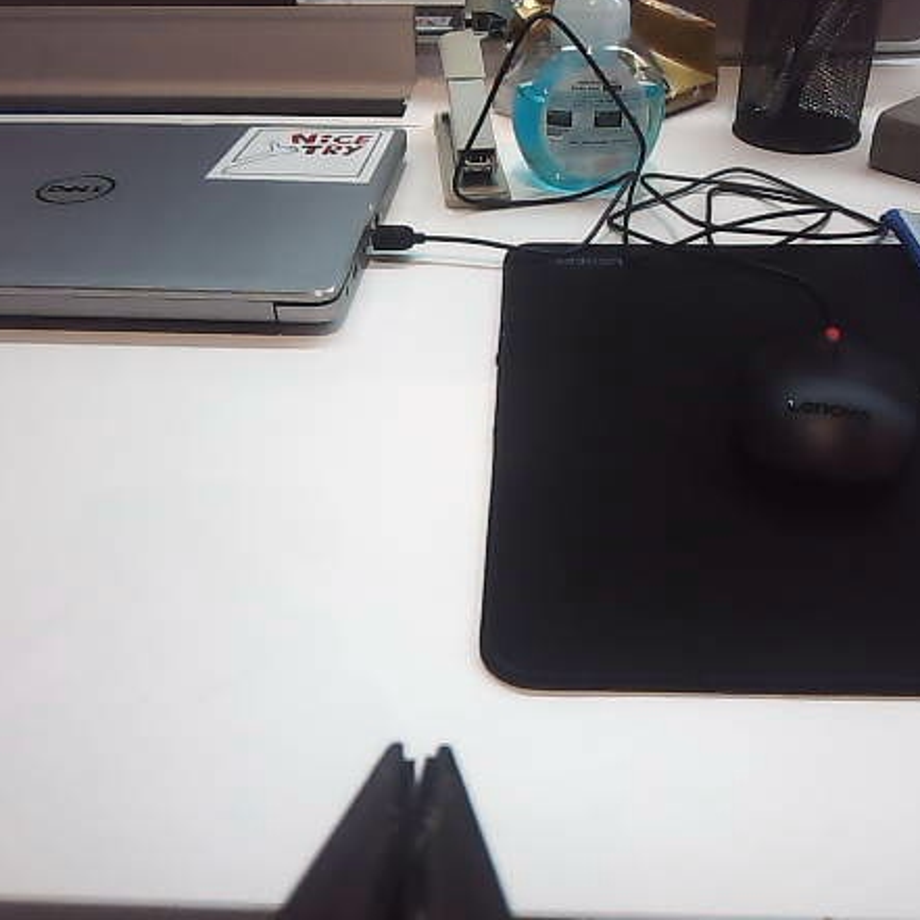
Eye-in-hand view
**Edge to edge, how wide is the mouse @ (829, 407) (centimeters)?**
5.8 centimeters

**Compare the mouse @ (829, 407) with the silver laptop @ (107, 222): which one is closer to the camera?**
The mouse

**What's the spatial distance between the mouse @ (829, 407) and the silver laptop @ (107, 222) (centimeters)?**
36.0 centimeters

